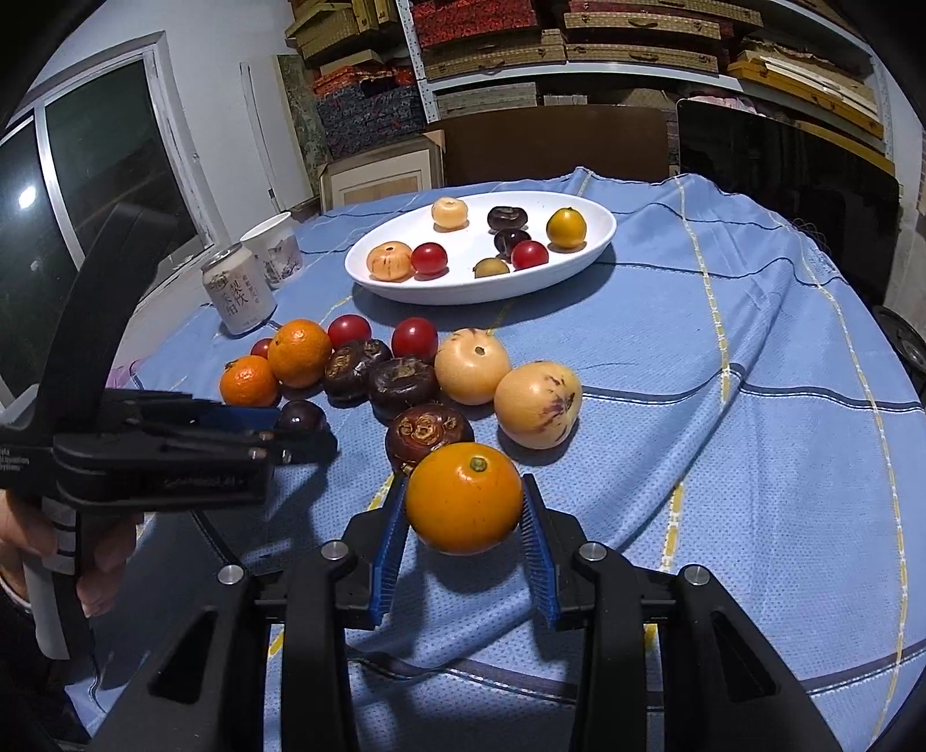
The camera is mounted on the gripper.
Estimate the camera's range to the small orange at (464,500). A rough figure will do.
0.10 m
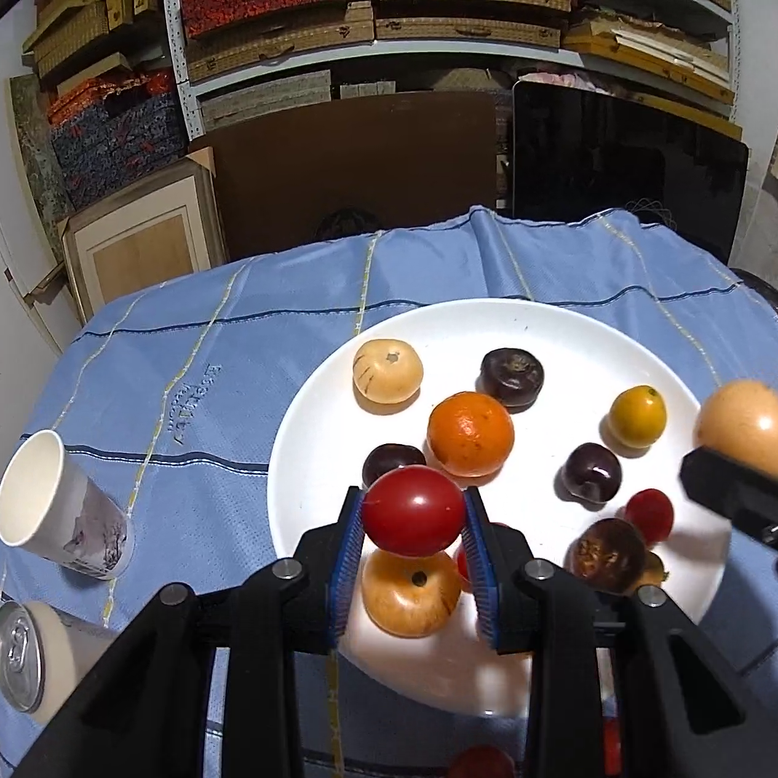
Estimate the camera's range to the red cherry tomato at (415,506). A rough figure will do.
0.10 m
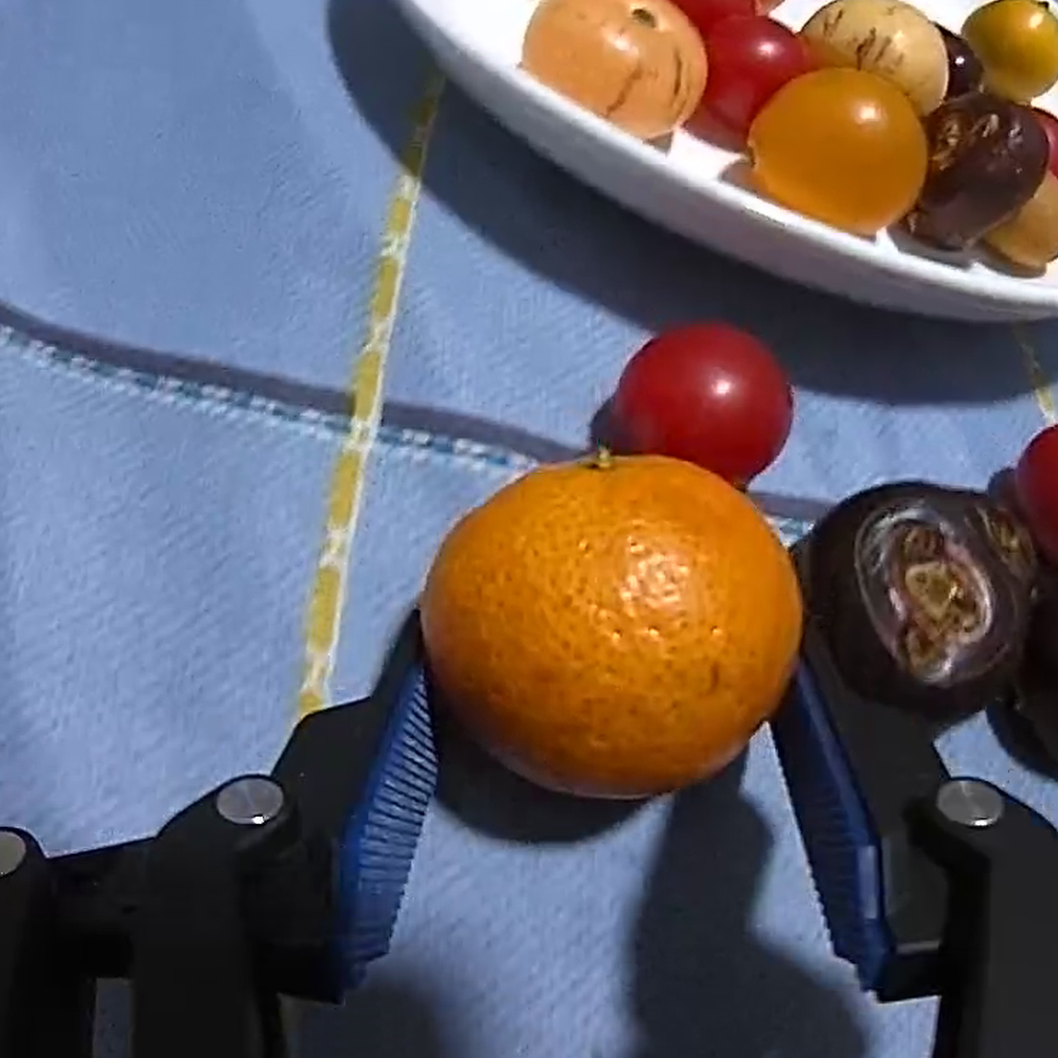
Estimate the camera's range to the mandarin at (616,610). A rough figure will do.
0.09 m
